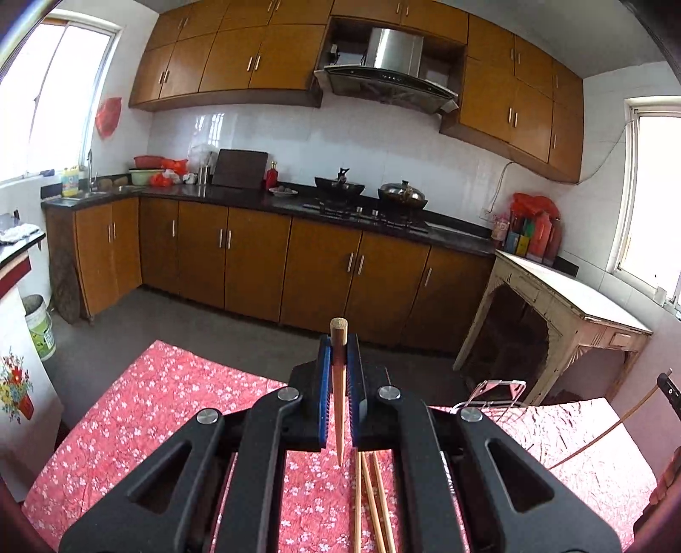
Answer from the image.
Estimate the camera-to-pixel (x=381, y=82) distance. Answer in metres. 1.19 m
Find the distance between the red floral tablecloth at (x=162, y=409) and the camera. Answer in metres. 0.29 m
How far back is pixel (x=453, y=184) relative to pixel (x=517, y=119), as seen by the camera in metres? 0.56 m
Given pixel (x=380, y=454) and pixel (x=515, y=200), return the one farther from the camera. pixel (x=515, y=200)
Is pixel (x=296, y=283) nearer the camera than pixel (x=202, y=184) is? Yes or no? yes
